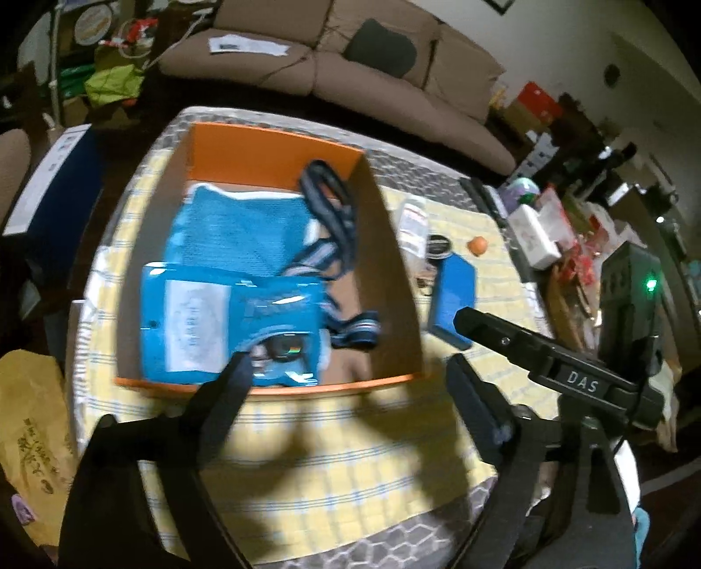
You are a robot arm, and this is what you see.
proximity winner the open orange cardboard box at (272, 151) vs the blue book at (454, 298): The open orange cardboard box
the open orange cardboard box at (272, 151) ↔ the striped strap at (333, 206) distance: 115 mm
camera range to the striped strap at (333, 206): 308 mm
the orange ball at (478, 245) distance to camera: 496 mm
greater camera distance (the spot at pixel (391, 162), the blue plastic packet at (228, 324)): The spot at pixel (391, 162)
